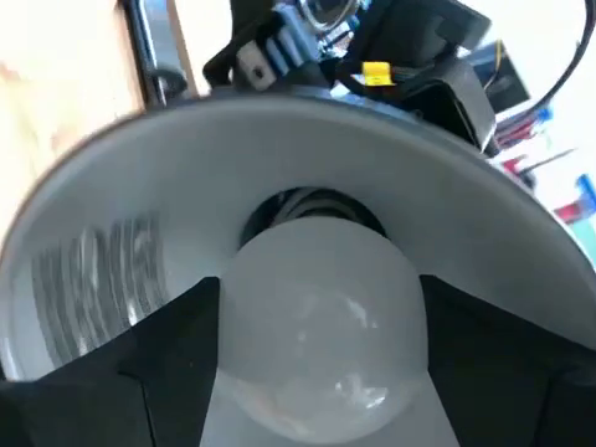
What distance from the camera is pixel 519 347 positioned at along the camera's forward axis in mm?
67

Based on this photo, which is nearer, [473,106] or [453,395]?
[453,395]

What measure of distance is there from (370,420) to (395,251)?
0.131 ft

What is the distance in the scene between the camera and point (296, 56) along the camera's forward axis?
15.6 centimetres

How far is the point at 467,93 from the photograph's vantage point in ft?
0.60

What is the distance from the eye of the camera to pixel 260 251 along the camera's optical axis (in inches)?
3.78

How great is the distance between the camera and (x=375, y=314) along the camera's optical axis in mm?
92

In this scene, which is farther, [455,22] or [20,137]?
[20,137]

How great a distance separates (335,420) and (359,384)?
0.034 feet

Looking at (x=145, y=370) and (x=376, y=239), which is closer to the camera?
(x=145, y=370)

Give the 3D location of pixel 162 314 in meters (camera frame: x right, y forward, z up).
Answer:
(-0.027, 0.080, -0.018)

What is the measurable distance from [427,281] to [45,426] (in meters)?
0.09

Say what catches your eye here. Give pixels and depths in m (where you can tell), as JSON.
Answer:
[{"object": "bulb", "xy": [319, 327], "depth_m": 0.091}, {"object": "lamp shade", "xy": [97, 200]}]

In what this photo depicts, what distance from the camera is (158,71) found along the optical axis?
567 mm

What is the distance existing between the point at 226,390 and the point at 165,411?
3.1 centimetres

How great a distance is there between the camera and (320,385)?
0.09 metres

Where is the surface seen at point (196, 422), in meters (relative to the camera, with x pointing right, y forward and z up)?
(-0.021, 0.081, -0.041)

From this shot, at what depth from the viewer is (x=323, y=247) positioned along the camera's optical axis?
0.10 m
